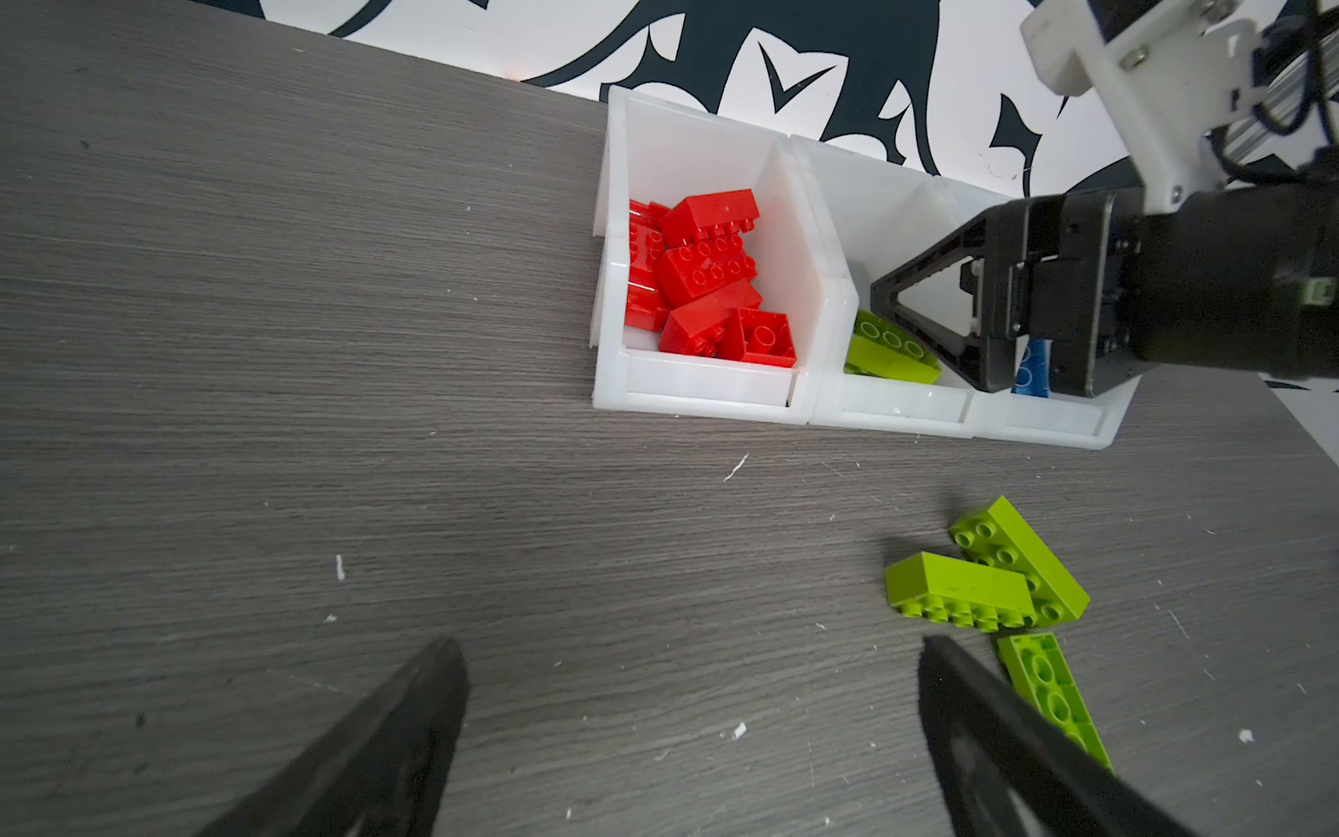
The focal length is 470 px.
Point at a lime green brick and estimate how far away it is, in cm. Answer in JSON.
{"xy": [941, 588], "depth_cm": 23.0}
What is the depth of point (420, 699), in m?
0.081
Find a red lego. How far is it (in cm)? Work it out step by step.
Location: (722, 213)
Endpoints: (661, 226), (757, 206)
Size in pixels = √((757 − 661)² + (226 − 206)²) = 98 px
Actual size ≈ 6.8 cm
Depth = focal length × actual size / size in pixels = 470 × 6.8 / 98 = 32.6 cm
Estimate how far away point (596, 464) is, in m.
0.243
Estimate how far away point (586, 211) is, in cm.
34.0
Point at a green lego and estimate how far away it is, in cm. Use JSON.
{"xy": [992, 533], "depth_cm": 26.2}
